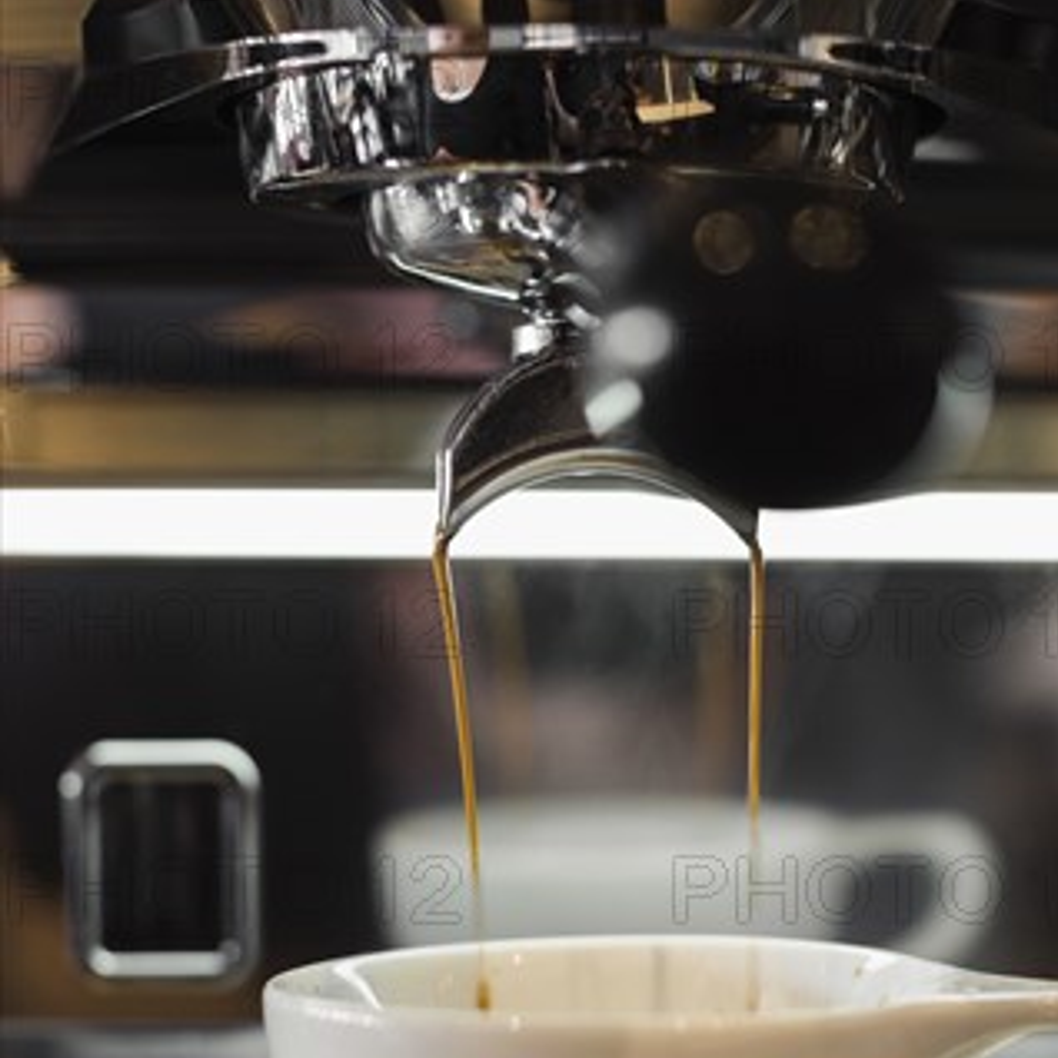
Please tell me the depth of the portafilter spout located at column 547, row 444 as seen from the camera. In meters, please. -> 0.539 meters
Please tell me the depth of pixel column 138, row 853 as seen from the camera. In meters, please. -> 0.578 meters
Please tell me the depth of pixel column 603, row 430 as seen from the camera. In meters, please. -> 0.554 meters
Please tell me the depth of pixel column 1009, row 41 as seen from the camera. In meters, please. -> 0.497 meters
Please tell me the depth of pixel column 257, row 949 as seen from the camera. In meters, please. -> 0.576 meters
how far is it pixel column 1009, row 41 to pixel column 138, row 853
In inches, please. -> 6.6 inches
